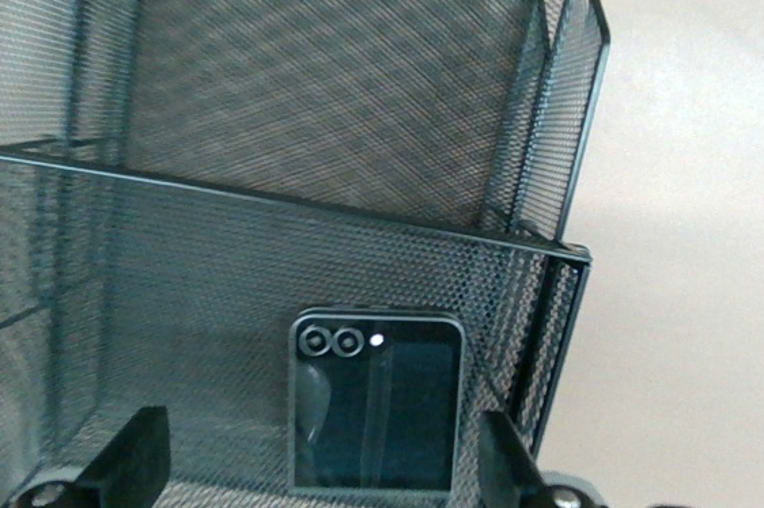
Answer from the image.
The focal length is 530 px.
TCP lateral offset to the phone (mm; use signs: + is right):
17
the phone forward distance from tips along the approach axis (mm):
55
